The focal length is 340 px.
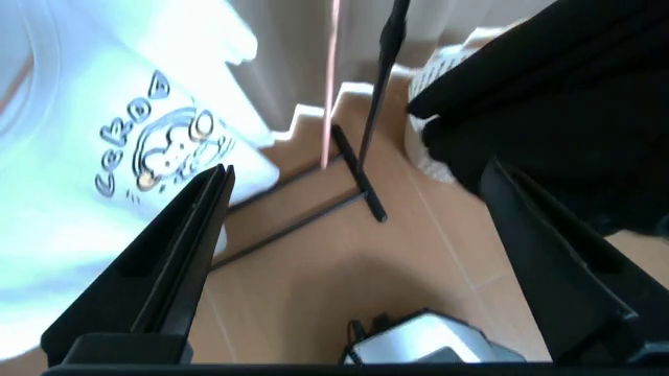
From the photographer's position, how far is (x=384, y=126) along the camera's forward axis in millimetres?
1303

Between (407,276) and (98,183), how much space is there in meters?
1.003

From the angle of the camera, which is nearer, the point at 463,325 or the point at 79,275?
the point at 79,275

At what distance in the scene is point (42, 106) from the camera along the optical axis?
303 mm

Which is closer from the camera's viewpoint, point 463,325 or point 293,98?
point 463,325

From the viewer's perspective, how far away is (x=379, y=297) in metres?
1.172

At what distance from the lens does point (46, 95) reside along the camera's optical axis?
0.304m

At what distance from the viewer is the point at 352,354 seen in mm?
934

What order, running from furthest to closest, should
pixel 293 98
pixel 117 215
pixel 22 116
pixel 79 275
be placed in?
pixel 293 98
pixel 117 215
pixel 79 275
pixel 22 116

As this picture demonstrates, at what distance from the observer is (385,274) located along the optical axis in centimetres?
118.8

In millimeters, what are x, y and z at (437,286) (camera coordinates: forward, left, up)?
(1176, -371, -344)

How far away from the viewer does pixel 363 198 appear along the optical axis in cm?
124.3

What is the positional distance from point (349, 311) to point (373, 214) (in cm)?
34.6

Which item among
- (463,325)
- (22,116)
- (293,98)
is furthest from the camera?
(293,98)

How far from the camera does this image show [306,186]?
125.7 cm

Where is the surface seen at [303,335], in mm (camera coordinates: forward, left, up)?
(1151, 90, -502)

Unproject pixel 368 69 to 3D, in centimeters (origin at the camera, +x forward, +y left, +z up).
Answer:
(117.5, -13.2, 40.7)

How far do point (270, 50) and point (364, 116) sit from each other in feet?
1.916

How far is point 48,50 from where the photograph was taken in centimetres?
29.7

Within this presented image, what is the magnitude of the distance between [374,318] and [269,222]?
49.3cm

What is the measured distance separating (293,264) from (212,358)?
406mm

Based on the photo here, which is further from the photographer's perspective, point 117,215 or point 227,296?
point 227,296

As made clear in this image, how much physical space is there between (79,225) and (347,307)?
0.940 m
